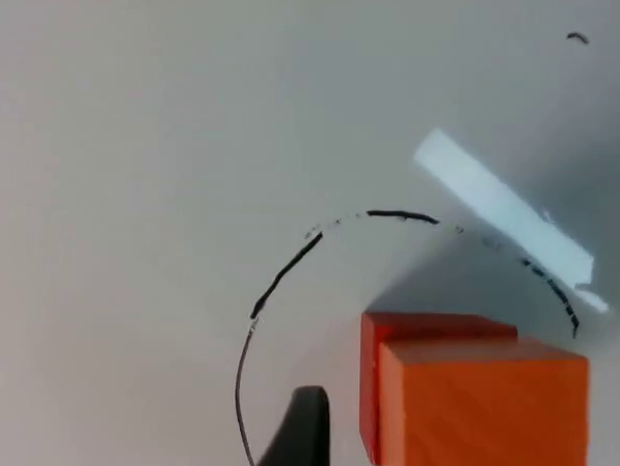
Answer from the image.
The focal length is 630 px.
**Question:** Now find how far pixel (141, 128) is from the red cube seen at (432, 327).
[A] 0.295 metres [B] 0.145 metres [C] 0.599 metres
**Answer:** [B]

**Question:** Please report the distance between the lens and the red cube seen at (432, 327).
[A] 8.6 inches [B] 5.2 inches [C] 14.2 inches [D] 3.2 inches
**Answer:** [A]

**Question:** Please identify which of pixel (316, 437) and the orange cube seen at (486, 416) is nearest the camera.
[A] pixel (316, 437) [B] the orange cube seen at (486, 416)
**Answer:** [A]

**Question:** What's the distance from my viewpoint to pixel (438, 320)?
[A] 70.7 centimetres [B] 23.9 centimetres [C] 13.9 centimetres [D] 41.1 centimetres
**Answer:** [B]

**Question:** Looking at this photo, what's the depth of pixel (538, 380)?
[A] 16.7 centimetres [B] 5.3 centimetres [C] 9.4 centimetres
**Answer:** [A]

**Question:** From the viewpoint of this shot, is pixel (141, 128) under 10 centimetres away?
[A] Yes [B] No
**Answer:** [B]

